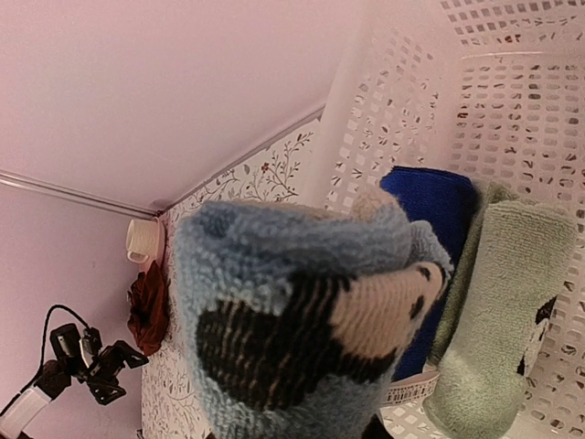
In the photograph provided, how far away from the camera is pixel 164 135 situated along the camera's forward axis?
0.499 meters

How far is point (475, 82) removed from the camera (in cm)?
22.6

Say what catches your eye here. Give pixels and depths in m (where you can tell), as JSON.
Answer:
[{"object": "light-blue towel", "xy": [292, 338], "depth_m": 0.053}, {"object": "pale-green rolled cloth", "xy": [498, 302], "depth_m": 0.136}, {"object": "deep-blue rolled cloth", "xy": [433, 214]}]

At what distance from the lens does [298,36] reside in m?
0.293

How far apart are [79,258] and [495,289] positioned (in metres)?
1.006

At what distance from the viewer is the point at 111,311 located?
82.5 cm

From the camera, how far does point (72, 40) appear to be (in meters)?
0.275

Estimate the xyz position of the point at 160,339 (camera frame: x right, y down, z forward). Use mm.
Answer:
(-322, 294, 666)

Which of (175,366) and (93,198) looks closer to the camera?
(175,366)

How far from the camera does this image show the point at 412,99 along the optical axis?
0.768ft

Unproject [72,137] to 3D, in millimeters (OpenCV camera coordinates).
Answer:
(-444, -160, 502)

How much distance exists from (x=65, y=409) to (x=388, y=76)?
1.110 meters

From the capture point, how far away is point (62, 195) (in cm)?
77.3

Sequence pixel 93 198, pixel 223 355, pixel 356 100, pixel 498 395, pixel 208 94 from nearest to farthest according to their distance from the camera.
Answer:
pixel 223 355 < pixel 498 395 < pixel 356 100 < pixel 208 94 < pixel 93 198

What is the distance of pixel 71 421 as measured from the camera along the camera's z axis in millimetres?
638

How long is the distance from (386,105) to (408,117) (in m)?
0.027

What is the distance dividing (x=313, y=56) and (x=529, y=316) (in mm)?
321

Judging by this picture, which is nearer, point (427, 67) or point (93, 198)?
point (427, 67)
